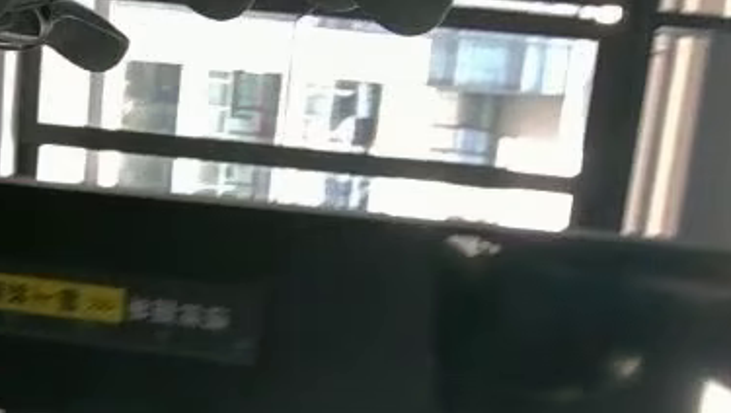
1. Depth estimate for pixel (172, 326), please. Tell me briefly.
Estimated at 18.2 in.
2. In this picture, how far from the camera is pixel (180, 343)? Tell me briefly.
Somewhere near 18.2 in.
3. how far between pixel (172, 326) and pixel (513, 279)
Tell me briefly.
~7.7 in
